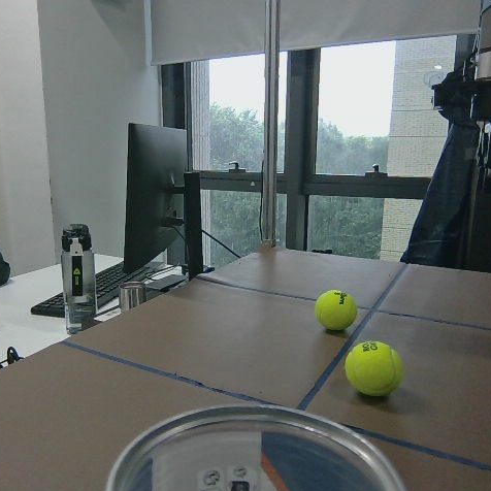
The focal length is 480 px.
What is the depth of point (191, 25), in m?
2.706
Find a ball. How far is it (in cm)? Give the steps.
Location: (372, 365)
Endpoints: (345, 368), (402, 368)
Span in the image = 402 - 345 = 57 px
True span ≈ 6.8 cm
Depth = focal length × true span / span in the image = 480 × 6.8 / 57 = 57.3 cm
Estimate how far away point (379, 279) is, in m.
1.099
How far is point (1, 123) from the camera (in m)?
2.350
